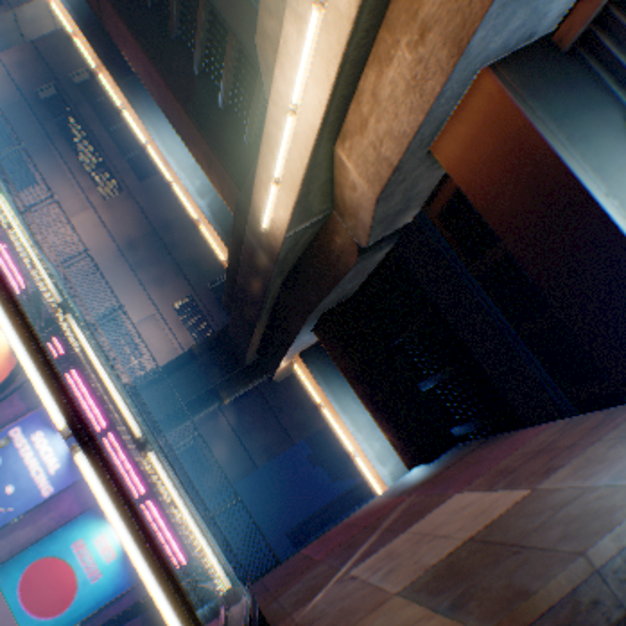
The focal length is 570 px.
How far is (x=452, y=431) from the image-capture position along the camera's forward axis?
18.8m

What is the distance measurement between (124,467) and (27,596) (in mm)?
4598

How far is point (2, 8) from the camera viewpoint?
45.4 m

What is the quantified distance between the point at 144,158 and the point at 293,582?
3861 centimetres

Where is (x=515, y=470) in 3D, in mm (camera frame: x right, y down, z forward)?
(3952, 3177, 11882)

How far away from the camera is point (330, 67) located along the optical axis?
31.3ft

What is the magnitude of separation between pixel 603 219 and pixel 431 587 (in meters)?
5.81

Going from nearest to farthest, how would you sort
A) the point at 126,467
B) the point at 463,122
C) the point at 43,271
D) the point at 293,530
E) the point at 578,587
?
1. the point at 578,587
2. the point at 43,271
3. the point at 463,122
4. the point at 126,467
5. the point at 293,530

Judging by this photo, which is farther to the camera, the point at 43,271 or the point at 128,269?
the point at 128,269

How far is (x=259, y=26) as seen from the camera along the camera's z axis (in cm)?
1196

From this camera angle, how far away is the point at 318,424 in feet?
131

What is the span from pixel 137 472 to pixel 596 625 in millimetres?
12835

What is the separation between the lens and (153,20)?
21905 millimetres

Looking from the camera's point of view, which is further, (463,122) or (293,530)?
(293,530)

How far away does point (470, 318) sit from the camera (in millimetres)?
16467

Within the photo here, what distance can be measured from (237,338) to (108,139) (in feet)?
86.7

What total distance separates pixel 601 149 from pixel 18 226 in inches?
340

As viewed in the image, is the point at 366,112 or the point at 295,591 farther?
the point at 295,591

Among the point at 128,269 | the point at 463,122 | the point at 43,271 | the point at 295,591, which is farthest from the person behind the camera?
the point at 128,269

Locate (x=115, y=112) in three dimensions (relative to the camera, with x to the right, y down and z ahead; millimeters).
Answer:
(-15897, -15926, 44926)

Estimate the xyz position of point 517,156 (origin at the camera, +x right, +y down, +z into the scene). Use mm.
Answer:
(3049, -2362, 9391)

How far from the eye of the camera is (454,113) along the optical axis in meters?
10.0

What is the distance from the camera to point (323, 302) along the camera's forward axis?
58.3 feet
